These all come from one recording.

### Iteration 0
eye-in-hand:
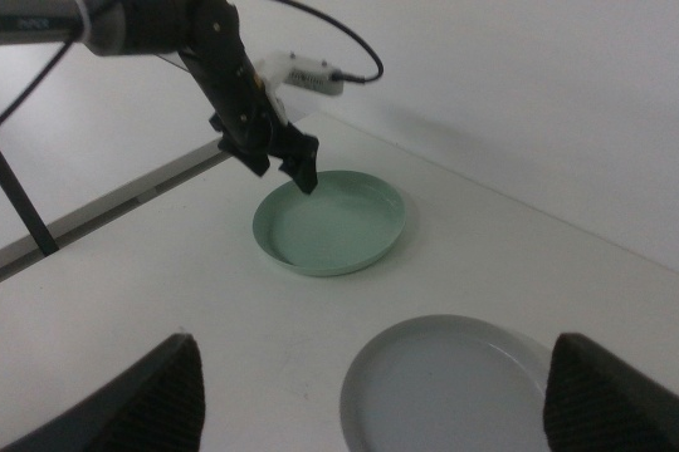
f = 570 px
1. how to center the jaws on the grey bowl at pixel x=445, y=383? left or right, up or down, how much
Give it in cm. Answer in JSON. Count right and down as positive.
{"right_cm": 8.2, "down_cm": 24.1}

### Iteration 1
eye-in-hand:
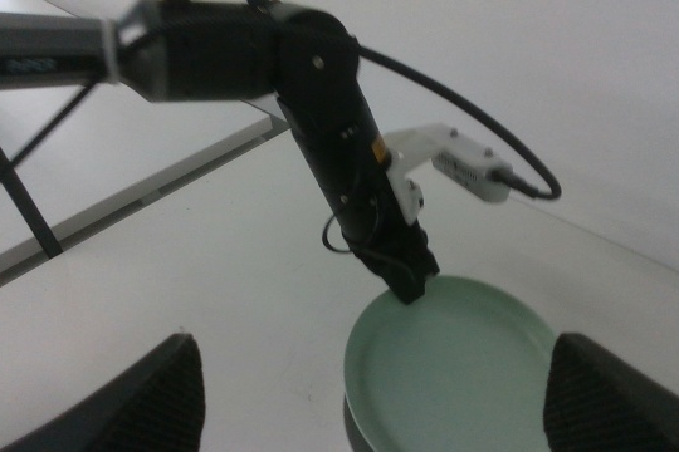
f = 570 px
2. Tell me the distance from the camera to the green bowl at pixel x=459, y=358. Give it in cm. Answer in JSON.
{"estimate_cm": 48.1}
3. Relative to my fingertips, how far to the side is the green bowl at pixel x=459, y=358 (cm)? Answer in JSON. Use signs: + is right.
{"right_cm": 8.8}

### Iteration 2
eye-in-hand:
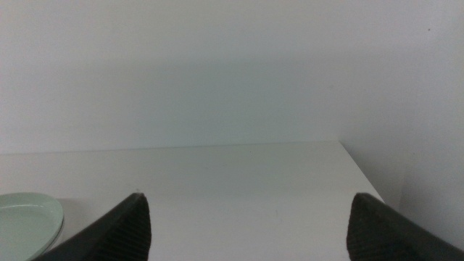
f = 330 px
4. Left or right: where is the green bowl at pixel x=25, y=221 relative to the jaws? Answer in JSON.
{"estimate": "left"}
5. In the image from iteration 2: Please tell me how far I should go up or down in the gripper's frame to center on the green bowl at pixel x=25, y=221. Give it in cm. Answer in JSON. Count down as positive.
{"down_cm": 18.9}
